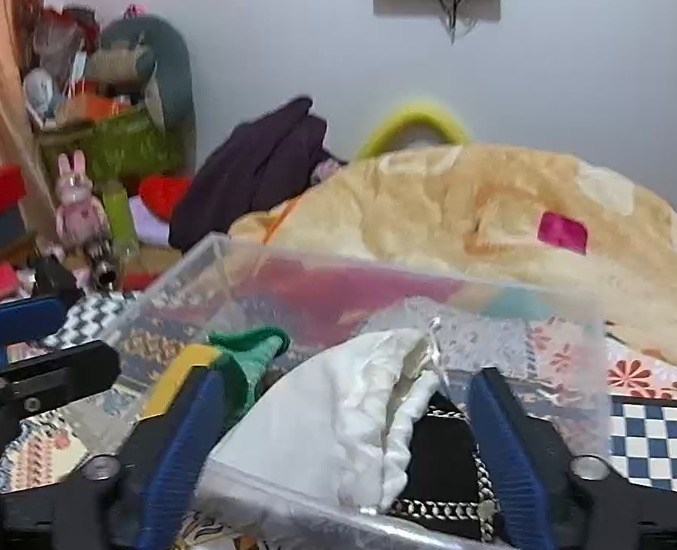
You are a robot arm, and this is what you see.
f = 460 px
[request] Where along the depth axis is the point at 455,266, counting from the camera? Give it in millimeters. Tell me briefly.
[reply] It's roughly 655 mm from the lens.
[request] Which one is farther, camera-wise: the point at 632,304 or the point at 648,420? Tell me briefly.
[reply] The point at 632,304 is further.
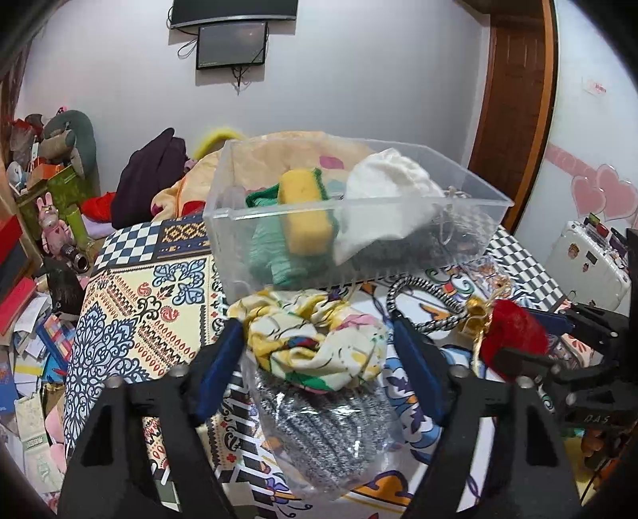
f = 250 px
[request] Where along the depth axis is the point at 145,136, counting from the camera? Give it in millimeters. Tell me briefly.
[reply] It's roughly 1103 mm from the lens.
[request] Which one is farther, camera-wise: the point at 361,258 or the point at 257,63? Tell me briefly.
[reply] The point at 257,63 is further.
